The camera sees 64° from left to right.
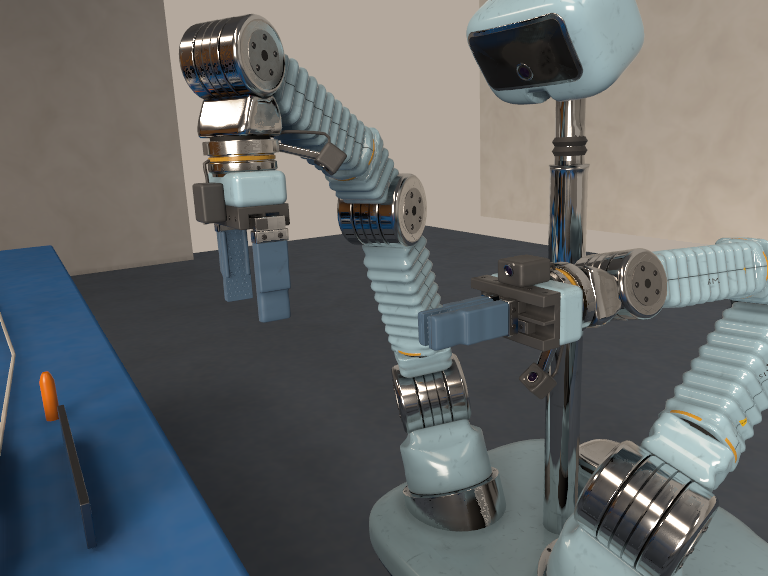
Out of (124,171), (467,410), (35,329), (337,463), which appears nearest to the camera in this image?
(467,410)

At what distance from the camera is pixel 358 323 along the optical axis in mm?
3796

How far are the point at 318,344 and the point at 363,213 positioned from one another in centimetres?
269.5

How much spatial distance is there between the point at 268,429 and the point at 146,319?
2028mm

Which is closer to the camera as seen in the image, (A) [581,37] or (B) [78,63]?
(A) [581,37]

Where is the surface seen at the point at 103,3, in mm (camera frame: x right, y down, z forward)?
(-2450, -2485, 5404)

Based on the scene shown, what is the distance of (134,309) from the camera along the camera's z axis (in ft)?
14.320

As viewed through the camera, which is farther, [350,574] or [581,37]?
[350,574]

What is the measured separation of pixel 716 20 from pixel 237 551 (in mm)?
5855

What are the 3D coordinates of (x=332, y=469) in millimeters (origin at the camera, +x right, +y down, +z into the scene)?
(-176, 622, 2120)

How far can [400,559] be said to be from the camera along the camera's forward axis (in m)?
0.895

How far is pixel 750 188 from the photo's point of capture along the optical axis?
5.404 meters

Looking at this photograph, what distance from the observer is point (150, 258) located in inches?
235.86

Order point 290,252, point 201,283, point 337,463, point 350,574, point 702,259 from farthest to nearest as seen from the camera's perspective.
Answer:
point 290,252 → point 201,283 → point 337,463 → point 350,574 → point 702,259

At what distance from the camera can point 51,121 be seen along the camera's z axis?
5.359m

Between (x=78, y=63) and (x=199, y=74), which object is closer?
(x=199, y=74)

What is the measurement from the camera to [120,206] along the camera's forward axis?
5.768m

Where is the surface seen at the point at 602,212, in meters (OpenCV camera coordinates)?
(2.399, -0.829, 6.792)

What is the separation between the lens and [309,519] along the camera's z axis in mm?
1845

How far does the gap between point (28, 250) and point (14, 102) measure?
11.929ft

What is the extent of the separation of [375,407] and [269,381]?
0.611m

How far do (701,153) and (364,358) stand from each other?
4.281 meters

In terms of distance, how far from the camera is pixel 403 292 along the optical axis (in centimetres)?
86.3
